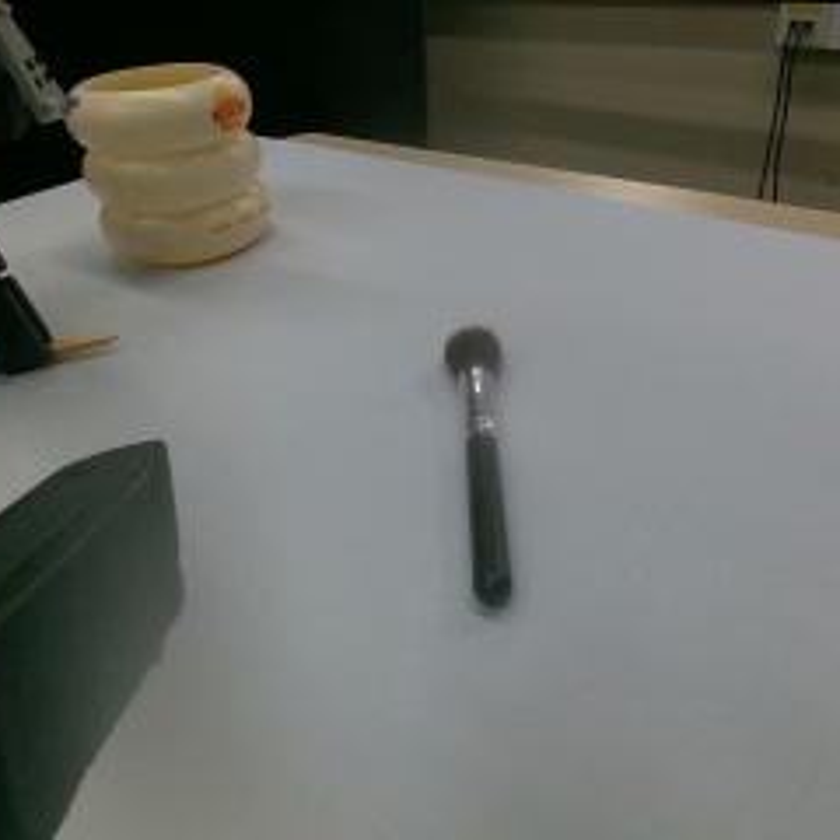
Jaw opening for the cream ribbed holder near (173,166)? Round it. Write numbers in words.
Answer: Ten centimetres.
Between the cream ribbed holder near (173,166) and the black makeup brush near (481,474), which is further from where the shot was taken?
Answer: The cream ribbed holder.
